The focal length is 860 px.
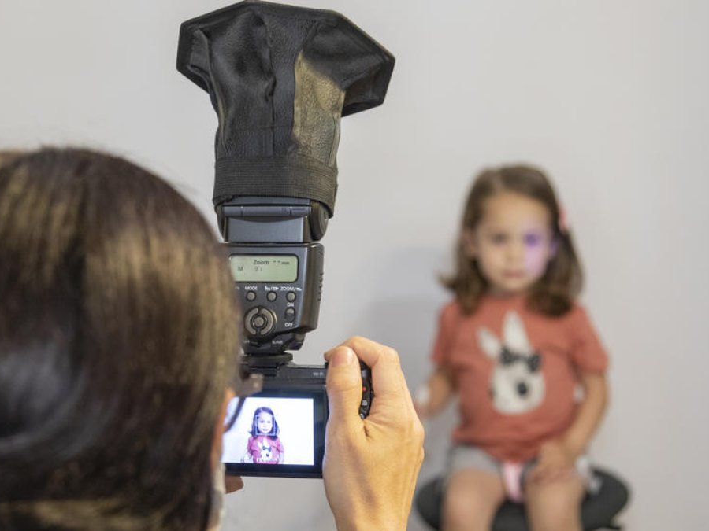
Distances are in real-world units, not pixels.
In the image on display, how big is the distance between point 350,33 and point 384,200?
123 cm

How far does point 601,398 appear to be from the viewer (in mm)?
1859

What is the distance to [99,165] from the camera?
0.46 metres

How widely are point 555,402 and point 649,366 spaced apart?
1.07ft

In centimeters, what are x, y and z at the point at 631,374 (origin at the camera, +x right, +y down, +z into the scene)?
(65, 26, 204)

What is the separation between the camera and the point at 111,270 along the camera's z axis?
16.7 inches

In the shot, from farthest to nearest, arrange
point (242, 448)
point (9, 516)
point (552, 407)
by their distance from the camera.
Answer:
point (552, 407)
point (242, 448)
point (9, 516)

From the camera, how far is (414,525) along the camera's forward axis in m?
2.16

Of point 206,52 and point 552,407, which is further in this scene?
point 552,407

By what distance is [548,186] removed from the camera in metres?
1.89

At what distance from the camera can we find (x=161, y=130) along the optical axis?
212cm

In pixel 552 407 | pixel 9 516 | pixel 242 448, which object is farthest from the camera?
pixel 552 407

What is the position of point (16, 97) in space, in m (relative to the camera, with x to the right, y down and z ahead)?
(-0.85, -0.43, 2.16)

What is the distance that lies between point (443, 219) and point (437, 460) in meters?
0.60

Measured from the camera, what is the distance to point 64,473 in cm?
41

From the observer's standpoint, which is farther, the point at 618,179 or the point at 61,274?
the point at 618,179

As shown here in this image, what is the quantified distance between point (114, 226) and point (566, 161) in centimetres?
173

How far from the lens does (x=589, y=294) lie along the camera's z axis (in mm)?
2050

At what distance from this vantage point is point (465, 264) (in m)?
1.97

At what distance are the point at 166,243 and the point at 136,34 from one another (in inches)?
71.0

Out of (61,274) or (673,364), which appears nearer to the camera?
(61,274)

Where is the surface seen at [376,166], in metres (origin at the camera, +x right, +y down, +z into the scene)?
(0.05, -0.24, 2.09)

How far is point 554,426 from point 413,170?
2.23ft
